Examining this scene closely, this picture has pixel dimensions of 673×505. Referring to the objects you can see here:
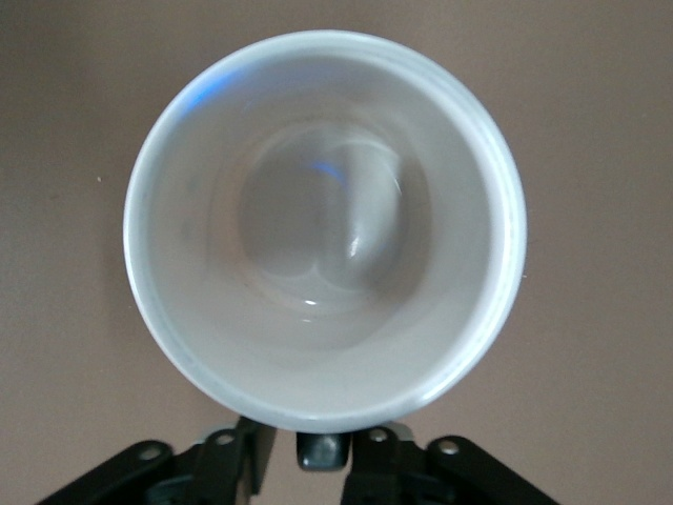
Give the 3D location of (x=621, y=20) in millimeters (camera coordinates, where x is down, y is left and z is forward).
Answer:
(-100, -121, 172)

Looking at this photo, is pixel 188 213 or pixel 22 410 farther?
pixel 22 410

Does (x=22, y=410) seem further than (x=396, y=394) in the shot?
Yes

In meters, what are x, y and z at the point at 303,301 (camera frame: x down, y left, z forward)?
(0.021, 0.016, 0.179)

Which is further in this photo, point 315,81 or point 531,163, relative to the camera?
point 531,163

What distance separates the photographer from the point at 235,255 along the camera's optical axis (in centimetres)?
17.6

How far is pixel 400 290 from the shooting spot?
0.559ft

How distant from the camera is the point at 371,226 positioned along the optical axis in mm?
179

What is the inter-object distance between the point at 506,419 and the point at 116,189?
208mm

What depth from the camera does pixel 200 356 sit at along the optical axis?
0.309 feet

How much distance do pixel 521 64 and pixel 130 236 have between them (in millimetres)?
168

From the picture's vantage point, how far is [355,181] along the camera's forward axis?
6.94 inches

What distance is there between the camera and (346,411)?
0.099 meters

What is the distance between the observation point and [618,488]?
20.5cm

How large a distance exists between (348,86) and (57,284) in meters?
0.155

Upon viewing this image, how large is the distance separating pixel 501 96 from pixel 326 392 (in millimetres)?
145

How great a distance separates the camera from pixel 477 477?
9.7 cm
